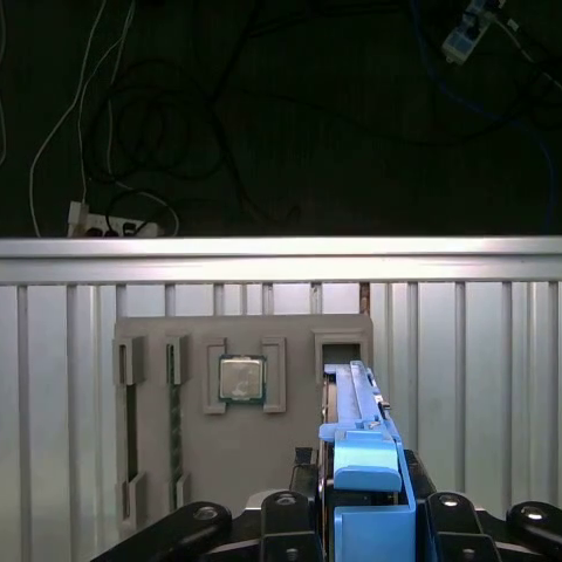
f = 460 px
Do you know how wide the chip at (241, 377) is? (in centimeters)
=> 3.6 cm
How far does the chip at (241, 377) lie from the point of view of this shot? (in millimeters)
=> 358 mm
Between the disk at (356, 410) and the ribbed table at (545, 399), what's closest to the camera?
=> the disk
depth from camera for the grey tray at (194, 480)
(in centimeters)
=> 37.0 cm
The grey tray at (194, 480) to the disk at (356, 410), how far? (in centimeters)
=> 24.9 cm
